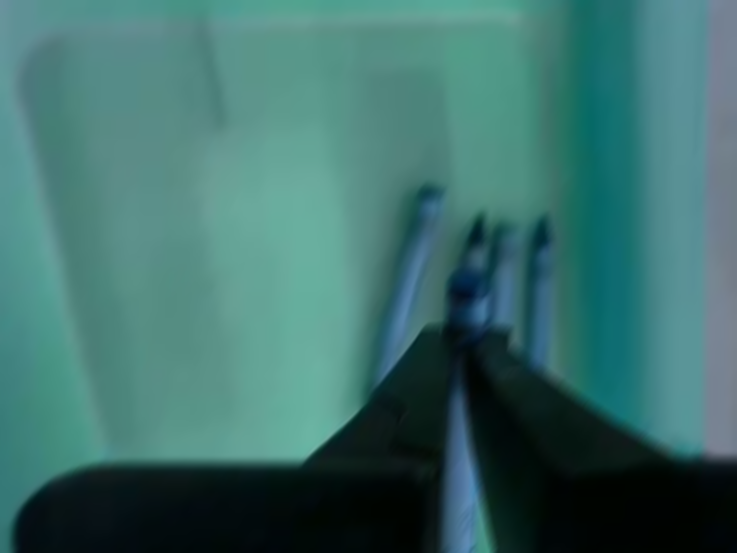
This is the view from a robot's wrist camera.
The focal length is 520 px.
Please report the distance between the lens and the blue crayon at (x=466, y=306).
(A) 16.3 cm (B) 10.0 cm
(B) 10.0 cm

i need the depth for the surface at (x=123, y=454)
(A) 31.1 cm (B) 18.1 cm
(B) 18.1 cm

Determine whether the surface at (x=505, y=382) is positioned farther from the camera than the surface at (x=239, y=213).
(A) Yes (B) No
(B) No

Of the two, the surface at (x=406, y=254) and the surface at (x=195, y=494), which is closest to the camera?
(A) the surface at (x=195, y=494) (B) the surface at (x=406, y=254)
(A) the surface at (x=195, y=494)

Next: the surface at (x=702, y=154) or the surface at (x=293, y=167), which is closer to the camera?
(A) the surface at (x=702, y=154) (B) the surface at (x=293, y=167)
(B) the surface at (x=293, y=167)

